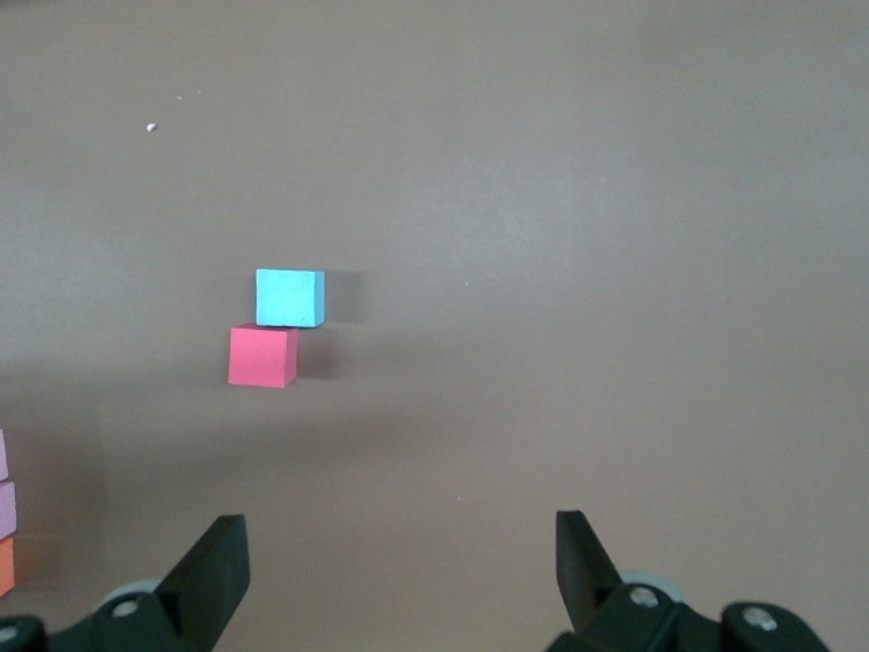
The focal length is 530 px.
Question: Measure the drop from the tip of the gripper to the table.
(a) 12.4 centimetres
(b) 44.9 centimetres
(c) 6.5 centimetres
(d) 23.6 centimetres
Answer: (b)

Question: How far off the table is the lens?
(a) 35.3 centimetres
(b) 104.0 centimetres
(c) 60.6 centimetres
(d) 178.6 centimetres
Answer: (c)

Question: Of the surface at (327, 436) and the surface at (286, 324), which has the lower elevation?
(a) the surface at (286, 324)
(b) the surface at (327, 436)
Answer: (b)

